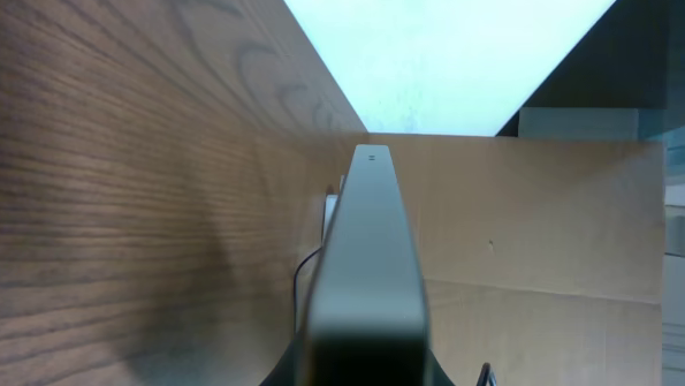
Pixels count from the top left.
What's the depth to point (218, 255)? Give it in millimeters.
326 millimeters
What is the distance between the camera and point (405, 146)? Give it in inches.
43.0 inches
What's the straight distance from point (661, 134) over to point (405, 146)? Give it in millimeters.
670 millimeters
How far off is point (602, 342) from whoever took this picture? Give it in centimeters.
92.9 centimeters
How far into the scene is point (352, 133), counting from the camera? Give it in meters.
0.882 meters
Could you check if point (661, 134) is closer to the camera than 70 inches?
yes
